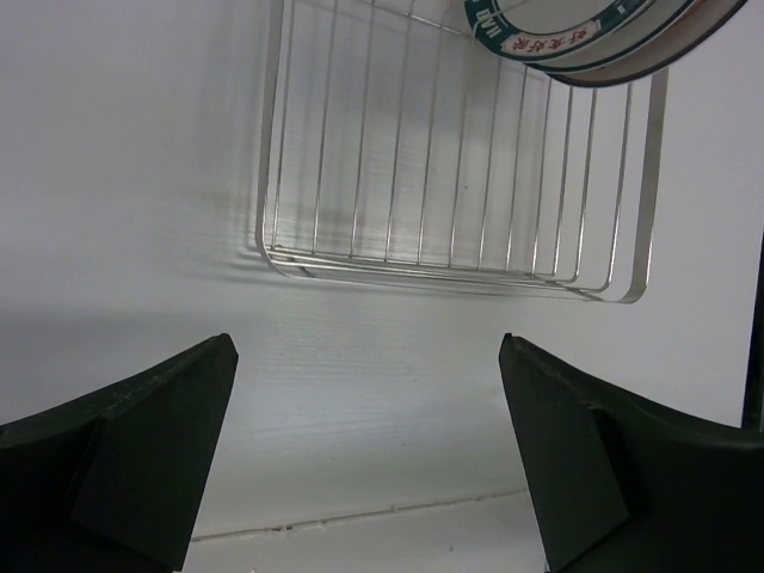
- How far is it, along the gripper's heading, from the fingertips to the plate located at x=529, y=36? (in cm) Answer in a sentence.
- Looking down the gripper's axis, the fingertips are behind the plate located at x=529, y=36 by 30.4 centimetres.
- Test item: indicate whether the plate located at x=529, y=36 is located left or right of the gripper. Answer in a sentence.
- Relative to the gripper, the plate located at x=529, y=36 is on the right.
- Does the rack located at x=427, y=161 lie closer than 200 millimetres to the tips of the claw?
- no
